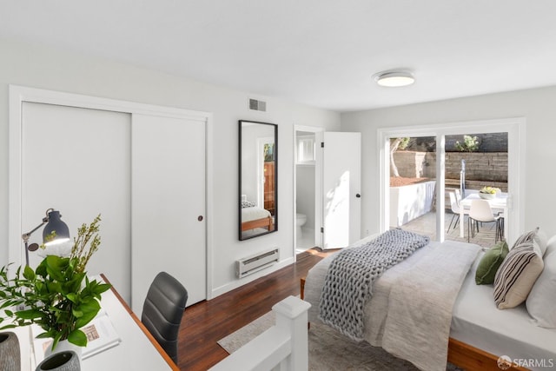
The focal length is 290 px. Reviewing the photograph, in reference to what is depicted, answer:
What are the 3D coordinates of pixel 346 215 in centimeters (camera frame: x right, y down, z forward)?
(118, 51, 498)

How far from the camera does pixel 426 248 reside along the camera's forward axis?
2.88 metres

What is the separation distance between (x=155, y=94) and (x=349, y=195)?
3.47 meters

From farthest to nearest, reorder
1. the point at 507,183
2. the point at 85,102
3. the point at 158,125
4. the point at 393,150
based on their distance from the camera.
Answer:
the point at 393,150
the point at 507,183
the point at 158,125
the point at 85,102

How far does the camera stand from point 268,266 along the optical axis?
3938mm

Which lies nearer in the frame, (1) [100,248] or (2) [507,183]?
(1) [100,248]

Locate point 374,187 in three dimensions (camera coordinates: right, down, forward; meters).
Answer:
(1.64, 0.03, 4.88)

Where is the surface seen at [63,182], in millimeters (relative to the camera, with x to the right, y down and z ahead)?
(-1726, -28, 2318)

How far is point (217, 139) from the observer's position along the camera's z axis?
130 inches

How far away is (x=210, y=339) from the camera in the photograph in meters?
2.55

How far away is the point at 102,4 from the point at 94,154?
127 centimetres

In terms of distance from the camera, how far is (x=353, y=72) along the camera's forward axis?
285cm

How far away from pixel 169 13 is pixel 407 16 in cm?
145

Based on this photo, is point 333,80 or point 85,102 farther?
point 333,80

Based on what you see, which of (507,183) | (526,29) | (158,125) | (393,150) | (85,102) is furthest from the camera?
(393,150)

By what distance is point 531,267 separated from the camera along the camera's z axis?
180 centimetres

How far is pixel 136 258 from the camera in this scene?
2725 millimetres

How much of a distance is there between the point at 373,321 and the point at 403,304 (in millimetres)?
272

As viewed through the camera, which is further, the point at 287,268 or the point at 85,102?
the point at 287,268

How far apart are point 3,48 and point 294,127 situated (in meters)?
3.13

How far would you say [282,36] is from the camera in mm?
2037

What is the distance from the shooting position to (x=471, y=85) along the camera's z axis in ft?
10.8

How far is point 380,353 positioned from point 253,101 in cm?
299
